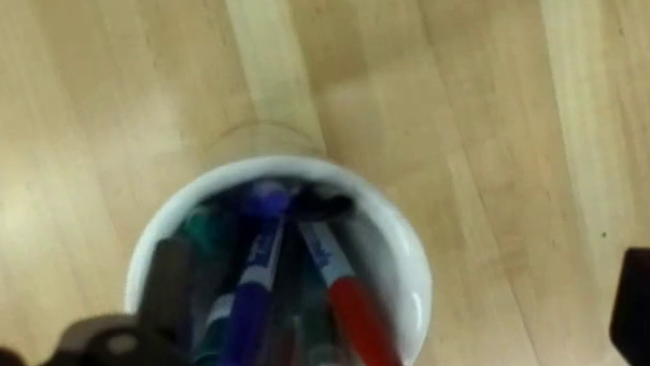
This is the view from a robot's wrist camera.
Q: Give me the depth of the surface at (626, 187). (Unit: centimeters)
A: 38.0
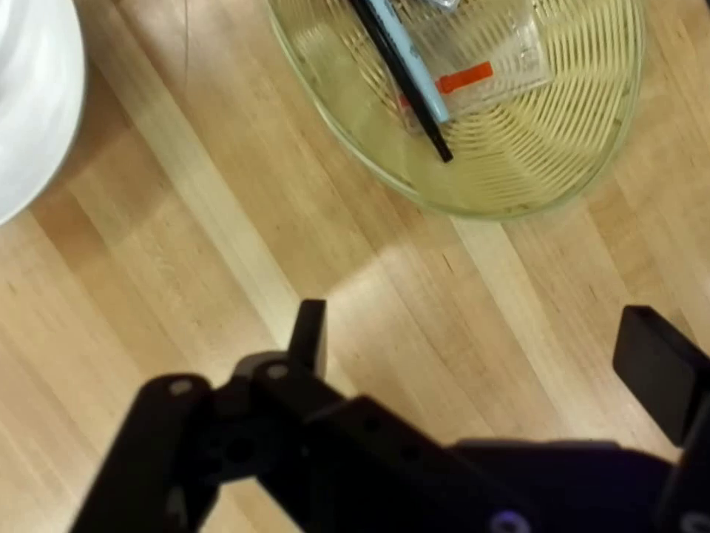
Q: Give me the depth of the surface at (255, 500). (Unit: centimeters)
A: 35.6
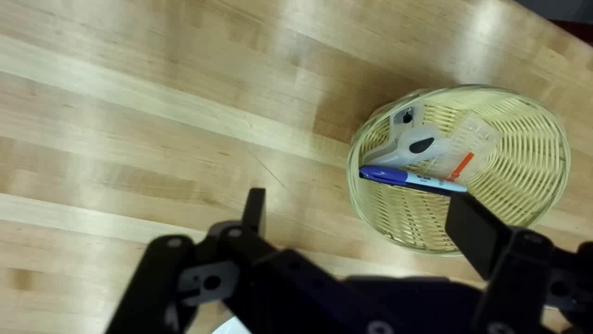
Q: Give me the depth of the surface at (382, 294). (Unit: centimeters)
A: 9.1
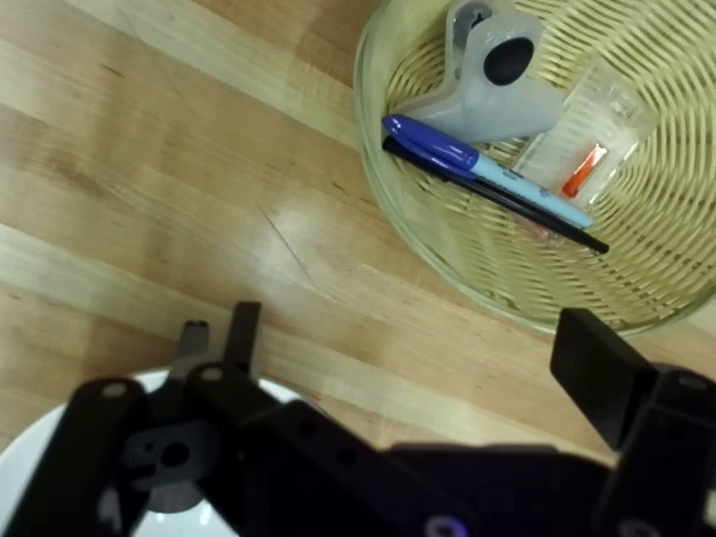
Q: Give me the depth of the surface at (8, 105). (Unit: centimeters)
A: 23.4
